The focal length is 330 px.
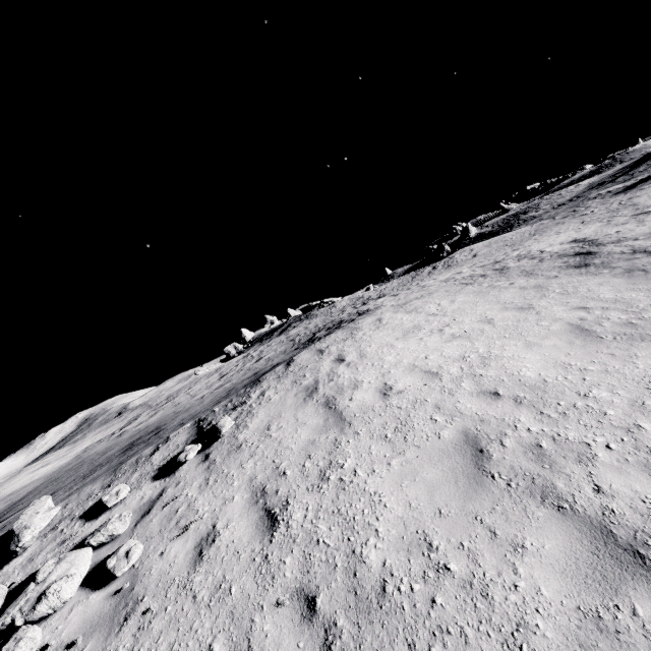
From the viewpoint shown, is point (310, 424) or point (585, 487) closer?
point (585, 487)

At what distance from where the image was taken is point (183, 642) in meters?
3.64

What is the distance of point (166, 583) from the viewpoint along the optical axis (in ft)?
14.6

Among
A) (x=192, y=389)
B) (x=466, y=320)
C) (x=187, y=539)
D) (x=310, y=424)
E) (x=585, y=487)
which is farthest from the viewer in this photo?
(x=192, y=389)

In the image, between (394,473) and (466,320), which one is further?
(466,320)

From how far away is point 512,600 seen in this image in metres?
2.91

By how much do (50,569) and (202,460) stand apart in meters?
2.68

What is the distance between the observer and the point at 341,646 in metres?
3.08

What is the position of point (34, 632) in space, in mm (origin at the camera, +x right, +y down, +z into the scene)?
(-3872, 4074, 4324)

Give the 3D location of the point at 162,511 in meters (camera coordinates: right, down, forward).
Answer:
(-2.96, 3.37, 5.91)

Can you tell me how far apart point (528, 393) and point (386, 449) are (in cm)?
250

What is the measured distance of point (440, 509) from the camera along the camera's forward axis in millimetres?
3967

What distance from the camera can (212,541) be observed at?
482 centimetres

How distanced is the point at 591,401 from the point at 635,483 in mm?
1473

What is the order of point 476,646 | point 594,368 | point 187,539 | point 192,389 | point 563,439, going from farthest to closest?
point 192,389, point 594,368, point 187,539, point 563,439, point 476,646

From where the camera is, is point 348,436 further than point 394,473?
Yes

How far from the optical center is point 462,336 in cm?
853

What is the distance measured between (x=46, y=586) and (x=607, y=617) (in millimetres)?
6929

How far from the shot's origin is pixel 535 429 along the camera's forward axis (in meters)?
4.57

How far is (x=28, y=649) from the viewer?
4109mm

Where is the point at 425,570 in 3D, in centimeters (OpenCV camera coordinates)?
(104, 255, 339)

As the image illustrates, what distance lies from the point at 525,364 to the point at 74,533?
9.14 m

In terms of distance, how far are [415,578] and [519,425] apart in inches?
103
